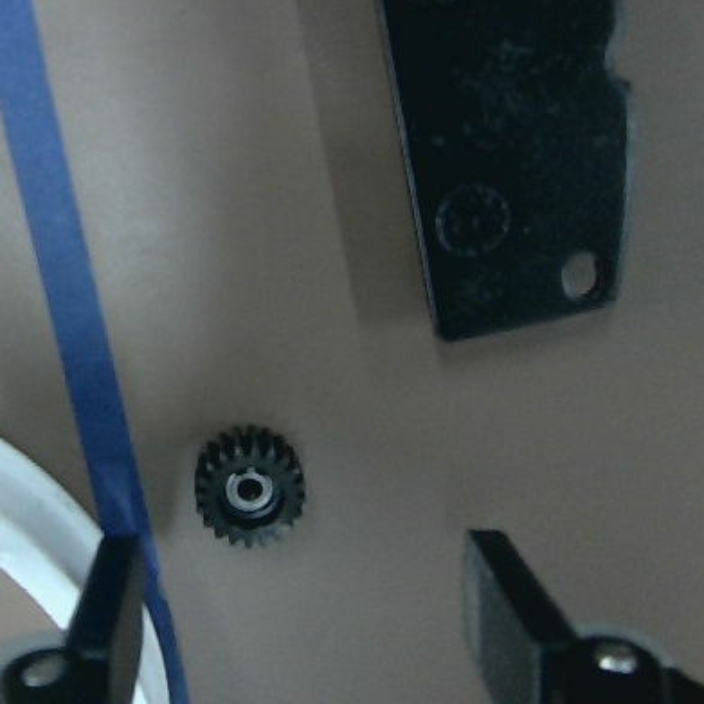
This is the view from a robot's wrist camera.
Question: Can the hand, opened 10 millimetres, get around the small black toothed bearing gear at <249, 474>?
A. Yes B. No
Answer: B

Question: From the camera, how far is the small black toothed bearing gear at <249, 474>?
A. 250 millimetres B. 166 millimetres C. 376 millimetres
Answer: B

